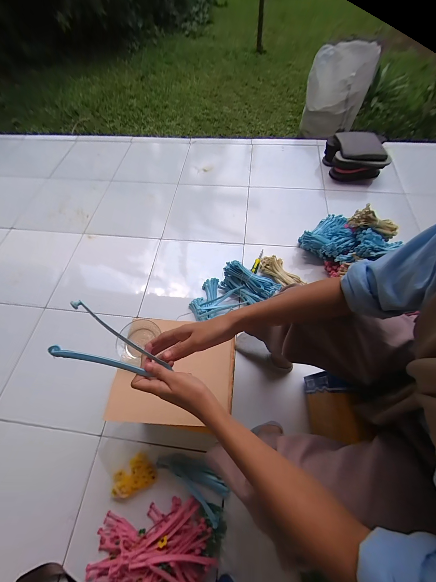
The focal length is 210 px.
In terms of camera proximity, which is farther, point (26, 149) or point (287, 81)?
point (287, 81)

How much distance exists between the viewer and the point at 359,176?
1067mm

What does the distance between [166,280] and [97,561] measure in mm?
1010

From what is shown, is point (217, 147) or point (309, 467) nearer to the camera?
point (309, 467)

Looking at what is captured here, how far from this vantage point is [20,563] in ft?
1.76

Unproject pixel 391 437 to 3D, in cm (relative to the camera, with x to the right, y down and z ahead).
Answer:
(29.2, 24.7, 36.2)

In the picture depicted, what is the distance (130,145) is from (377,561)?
1.76m

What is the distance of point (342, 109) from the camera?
4.027ft

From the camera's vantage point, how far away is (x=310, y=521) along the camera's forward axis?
0.23 meters

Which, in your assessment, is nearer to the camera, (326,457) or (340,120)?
(326,457)

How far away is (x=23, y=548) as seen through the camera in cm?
55.2

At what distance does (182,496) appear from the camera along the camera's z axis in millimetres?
589

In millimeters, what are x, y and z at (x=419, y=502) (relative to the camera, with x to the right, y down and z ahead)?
(252, 264, 269)

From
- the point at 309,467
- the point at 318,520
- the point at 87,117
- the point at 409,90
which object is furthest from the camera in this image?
the point at 87,117

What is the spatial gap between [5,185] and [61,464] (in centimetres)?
153.1

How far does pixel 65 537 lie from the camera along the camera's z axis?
0.57 metres

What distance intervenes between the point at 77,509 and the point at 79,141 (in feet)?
5.78

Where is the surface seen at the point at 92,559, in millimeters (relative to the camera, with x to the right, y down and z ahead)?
(-322, 687, 549)

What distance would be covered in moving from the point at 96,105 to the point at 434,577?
283.4 centimetres

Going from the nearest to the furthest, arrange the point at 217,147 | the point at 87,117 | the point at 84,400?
the point at 84,400, the point at 217,147, the point at 87,117

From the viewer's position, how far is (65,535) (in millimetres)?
571

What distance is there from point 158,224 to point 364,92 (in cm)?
145.2

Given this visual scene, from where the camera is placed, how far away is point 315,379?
0.59m
